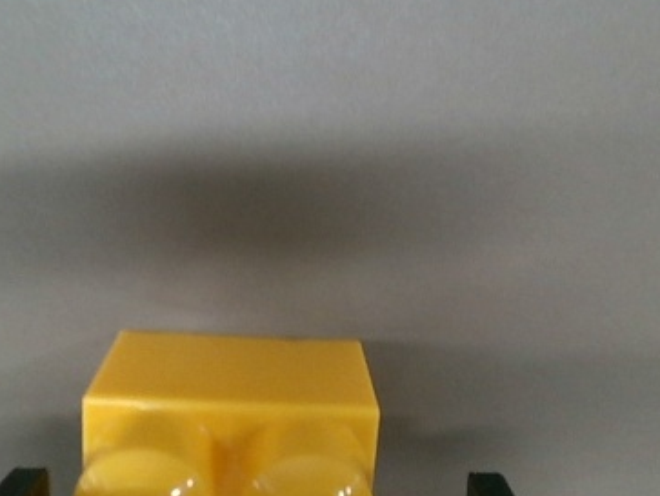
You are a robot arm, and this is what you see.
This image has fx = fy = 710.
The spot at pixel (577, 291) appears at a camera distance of 184 mm.
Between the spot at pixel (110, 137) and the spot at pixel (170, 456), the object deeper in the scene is the spot at pixel (110, 137).
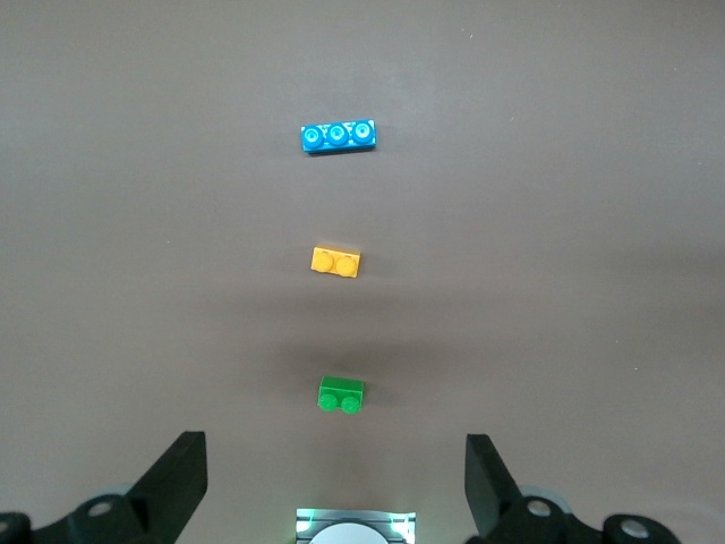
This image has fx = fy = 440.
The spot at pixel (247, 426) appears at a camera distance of 687 mm.
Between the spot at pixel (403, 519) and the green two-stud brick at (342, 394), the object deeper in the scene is the spot at pixel (403, 519).
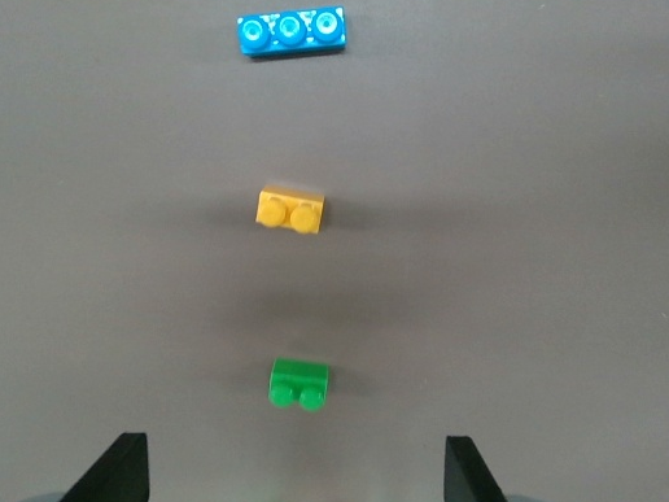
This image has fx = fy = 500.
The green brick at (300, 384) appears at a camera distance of 545 mm.
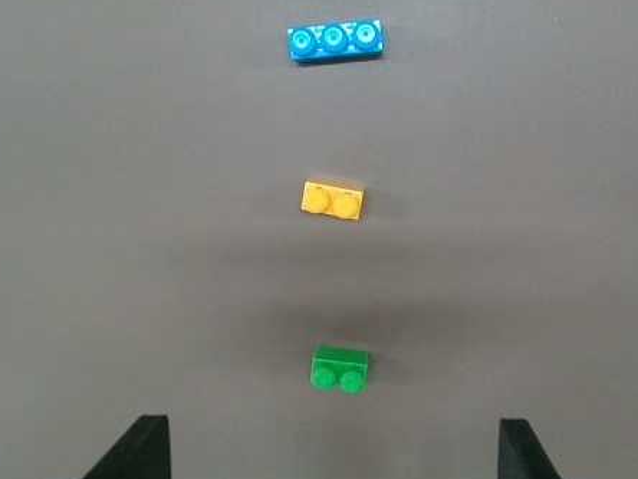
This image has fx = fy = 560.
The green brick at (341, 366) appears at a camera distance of 635 mm.
